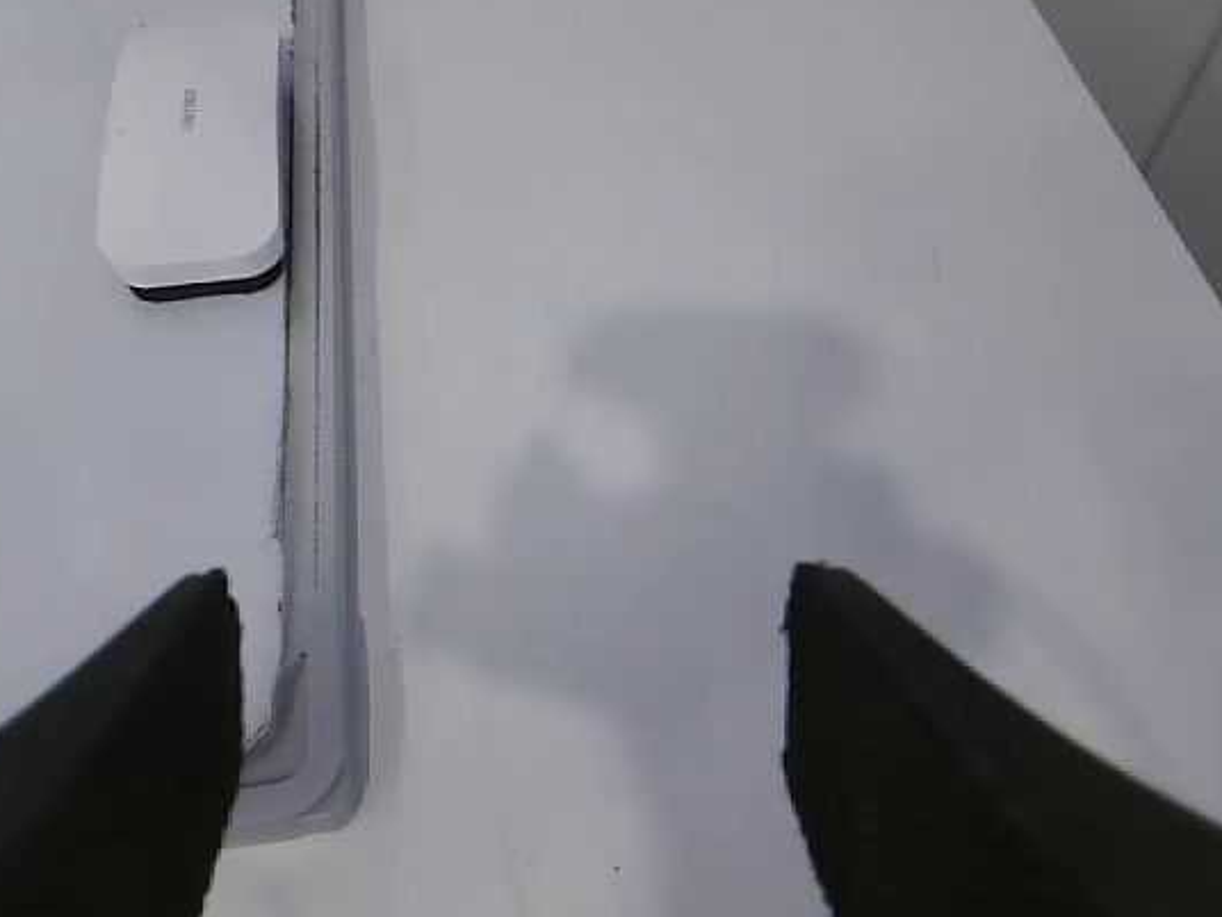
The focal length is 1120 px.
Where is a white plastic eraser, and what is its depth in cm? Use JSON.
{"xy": [190, 197], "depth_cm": 38.5}
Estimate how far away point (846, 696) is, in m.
0.102
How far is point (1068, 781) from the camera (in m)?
0.079
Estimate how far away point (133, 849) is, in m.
0.093
